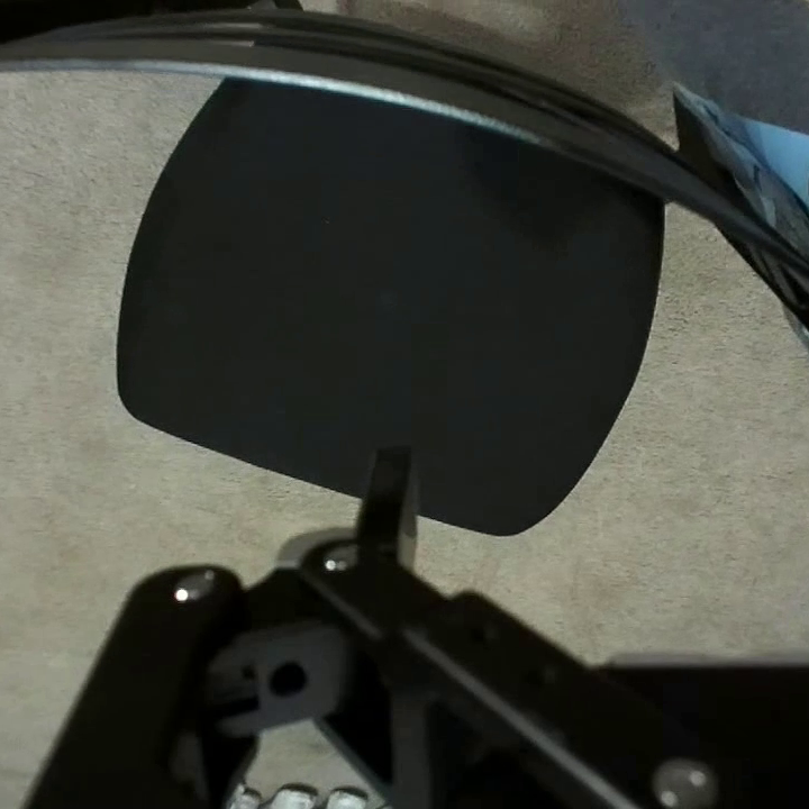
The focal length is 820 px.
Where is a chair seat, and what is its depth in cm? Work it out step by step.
Position in the image: (390, 288)
Endpoints: (138, 229), (635, 375)
Apparent size = sqrt((635 - 138)^2 + (375 - 229)^2) = 518 px
True size: about 43.9 cm
Distance = focal length * true size / apparent size = 820 * 43.9 / 518 = 69.5 cm
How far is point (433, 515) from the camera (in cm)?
82.7
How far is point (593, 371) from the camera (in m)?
0.726
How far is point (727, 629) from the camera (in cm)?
166.1
